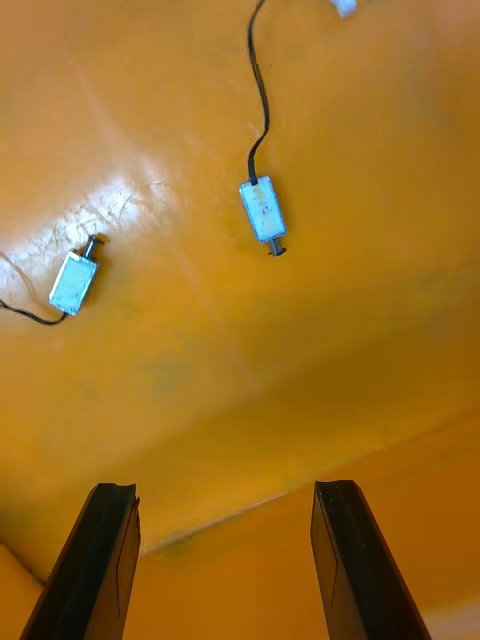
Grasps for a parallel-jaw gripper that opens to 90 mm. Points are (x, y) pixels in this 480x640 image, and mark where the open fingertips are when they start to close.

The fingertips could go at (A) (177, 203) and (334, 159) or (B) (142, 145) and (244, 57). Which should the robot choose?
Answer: A

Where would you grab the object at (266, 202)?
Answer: [[216, 222], [304, 187]]

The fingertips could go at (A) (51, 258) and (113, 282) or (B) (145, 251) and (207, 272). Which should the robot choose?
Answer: A

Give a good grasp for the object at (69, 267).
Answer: [[39, 253], [123, 292]]

